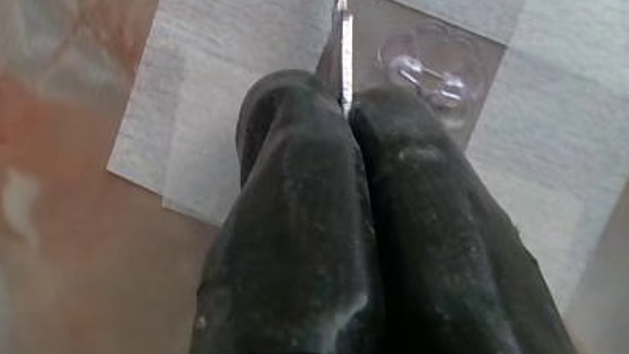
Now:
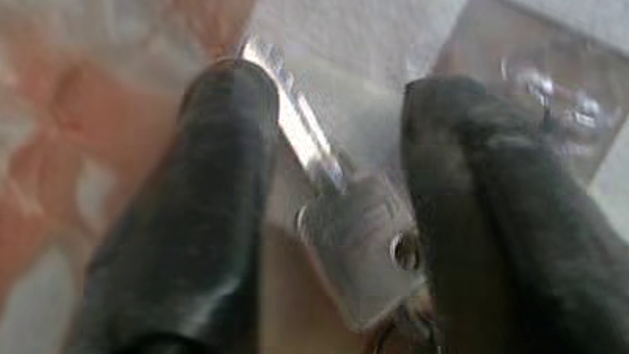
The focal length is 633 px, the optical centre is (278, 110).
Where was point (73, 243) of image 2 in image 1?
[4, 251]
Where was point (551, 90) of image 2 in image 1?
[420, 72]
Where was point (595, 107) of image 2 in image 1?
[460, 84]
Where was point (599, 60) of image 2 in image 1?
[461, 43]
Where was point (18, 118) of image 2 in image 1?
out of view
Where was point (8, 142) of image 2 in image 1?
out of view
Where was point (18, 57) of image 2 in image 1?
out of view
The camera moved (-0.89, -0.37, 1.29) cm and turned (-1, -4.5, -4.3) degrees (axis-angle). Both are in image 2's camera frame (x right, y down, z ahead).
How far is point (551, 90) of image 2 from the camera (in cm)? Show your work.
In image 1: (420, 72)
Lens distortion: small
Without the rotation = (420, 72) rotated by (1, 4.5, 4.3) degrees = (476, 73)
Shift in x = 476 − 551 = -75 px
Pixels from centre = 476 − 278 = 198 px
Depth = (focal length × move right − pixels from centre × move ahead) / shift = (633 × (-0.89) − 198 × 1.29) / (-75) = (-563.37 − 255.42) / (-75) = -818.79 / (-75) = 10.9 cm
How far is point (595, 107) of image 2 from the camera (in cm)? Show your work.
In image 1: (460, 84)
Lens distortion: small
Without the rotation = (460, 84) rotated by (1, 4.5, 4.3) degrees = (517, 88)
Shift in x = 517 − 595 = -78 px
Pixels from centre = 517 − 278 = 239 px
Depth = (focal length × move right − pixels from centre × move ahead) / shift = (633 × (-0.89) − 239 × 1.29) / (-78) = (-563.37 − 308.31) / (-78) = -871.68 / (-78) = 11.2 cm
